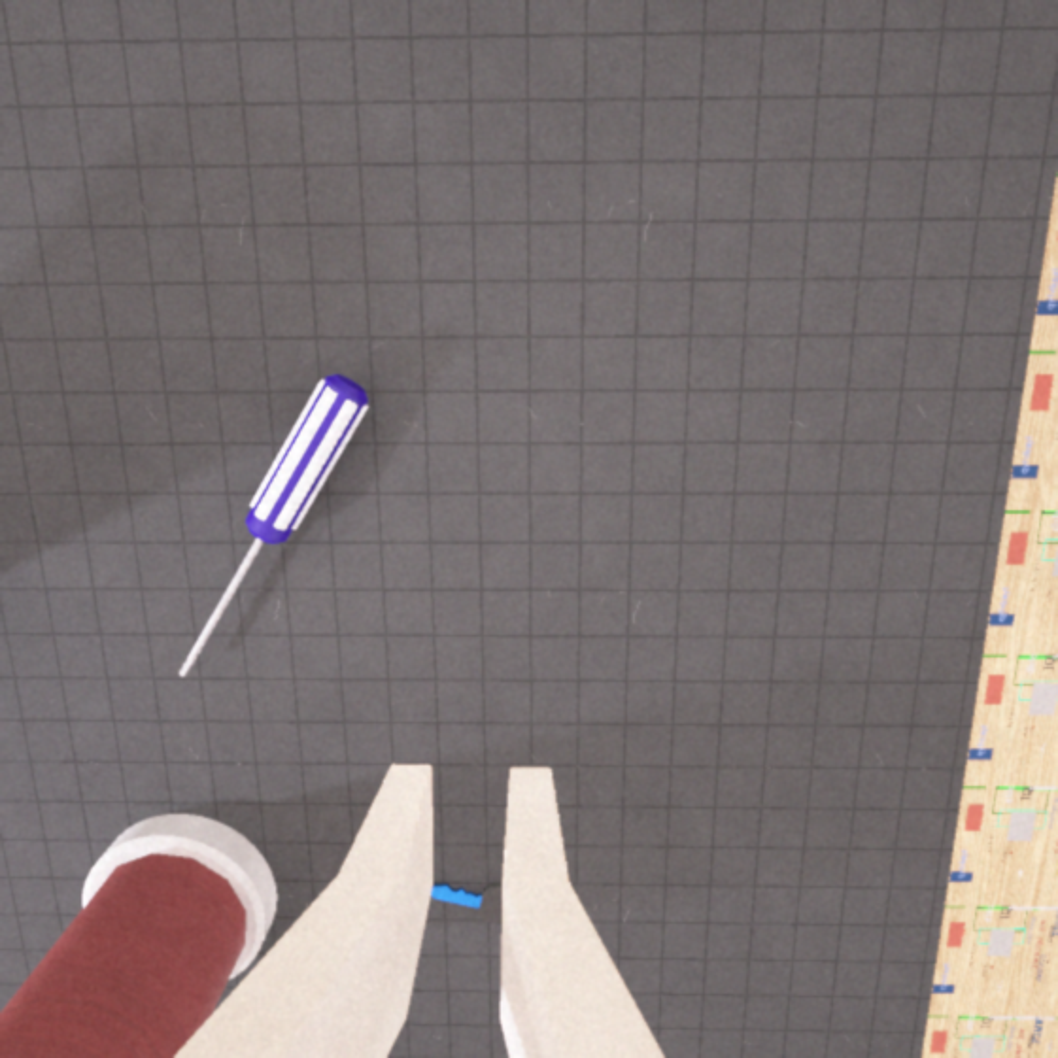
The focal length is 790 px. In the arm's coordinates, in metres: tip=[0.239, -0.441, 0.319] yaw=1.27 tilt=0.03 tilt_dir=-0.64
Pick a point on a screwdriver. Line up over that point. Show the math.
Screwdriver: pixel (297, 477)
Where the gripper would land: (518, 517)
Gap right in the picture ≈ -0.091 m
Gap up in the picture ≈ 0.021 m
Picture right, in the arm's axes = (cos(yaw), sin(yaw)) = (cos(1.27), sin(1.27)) = (0.296, 0.955)
Picture up, in the arm's axes = (-sin(yaw), cos(yaw)) = (-0.955, 0.296)
Move = gap right · picture right + gap up · picture up = -0.091 · (0.296, 0.955) + 0.021 · (-0.955, 0.296) = (-0.047, -0.081) m
Goal = tip + move = (0.239, -0.441) + (-0.047, -0.081) = (0.192, -0.522) m
Distance to move = √((-0.047)² + (-0.081)²) = 0.094 m
Already lined up (within 0.02 m)? 0.094 ≥ 0.02, so no
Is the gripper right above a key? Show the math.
Key: pixel (482, 900)
Where the gripper would land: (518, 517)
Gap right in the picture ≈ -0.015 m
Gap up in the picture ≈ -0.197 m
Picture right, in the arm's axes = (cos(yaw), sin(yaw)) = (cos(1.27), sin(1.27)) = (0.296, 0.955)
Picture up, in the arm's axes = (-sin(yaw), cos(yaw)) = (-0.955, 0.296)
Move = gap right · picture right + gap up · picture up = -0.015 · (0.296, 0.955) + (-0.197) · (-0.955, 0.296) = (0.184, -0.073) m
Goal = tip + move = (0.239, -0.441) + (0.184, -0.073) = (0.423, -0.514) m
Distance to move = √(0.184² + (-0.073)²) = 0.198 m
Lined up (within 0.02 m)? 0.198 ≥ 0.02, so no
